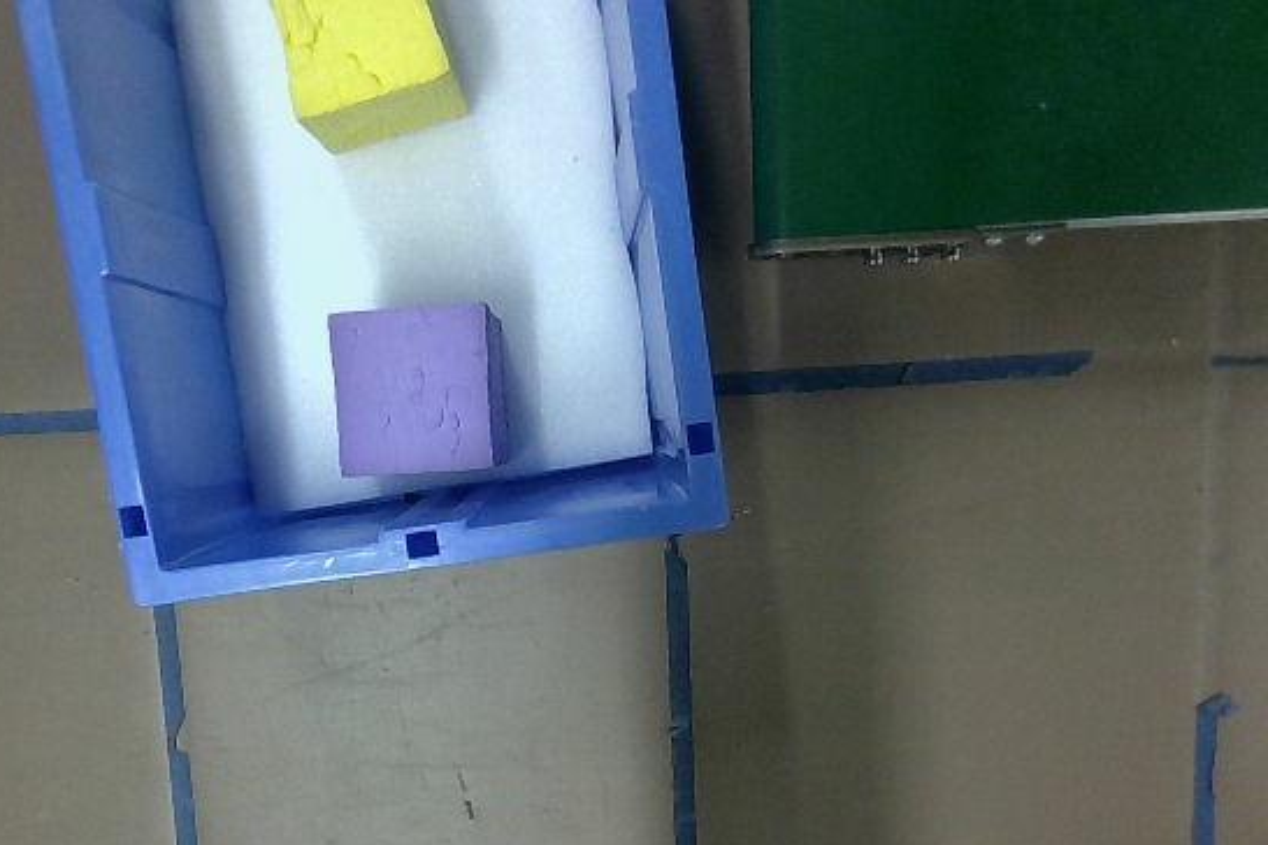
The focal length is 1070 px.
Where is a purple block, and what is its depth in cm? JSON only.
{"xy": [419, 372], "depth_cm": 39.3}
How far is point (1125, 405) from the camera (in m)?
0.471
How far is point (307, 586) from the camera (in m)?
0.503
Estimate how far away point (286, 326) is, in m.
0.451
